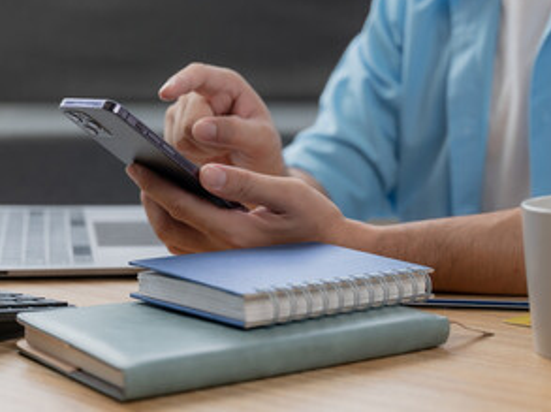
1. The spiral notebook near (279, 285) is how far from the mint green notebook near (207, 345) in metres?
0.06 m
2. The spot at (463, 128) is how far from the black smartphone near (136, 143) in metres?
0.58 m
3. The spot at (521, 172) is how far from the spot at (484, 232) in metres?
0.44 m
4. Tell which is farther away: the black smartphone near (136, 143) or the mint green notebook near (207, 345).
the black smartphone
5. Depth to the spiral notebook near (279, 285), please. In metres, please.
0.96 m
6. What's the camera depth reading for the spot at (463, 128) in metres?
1.64 m
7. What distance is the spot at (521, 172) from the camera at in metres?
1.63 m
